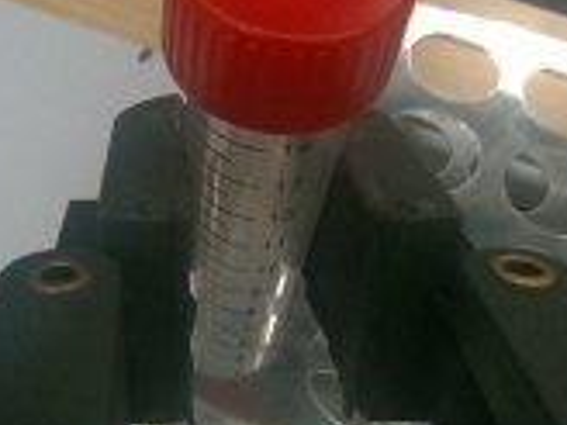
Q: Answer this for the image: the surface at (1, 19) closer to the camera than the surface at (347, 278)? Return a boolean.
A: False
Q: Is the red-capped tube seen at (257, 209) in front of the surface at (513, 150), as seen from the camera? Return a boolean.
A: True
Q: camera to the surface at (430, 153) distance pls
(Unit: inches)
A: 5.8 in
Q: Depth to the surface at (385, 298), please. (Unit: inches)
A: 3.2 in
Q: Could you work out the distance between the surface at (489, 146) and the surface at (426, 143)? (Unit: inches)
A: 0.5 in
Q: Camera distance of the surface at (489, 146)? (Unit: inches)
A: 5.9 in
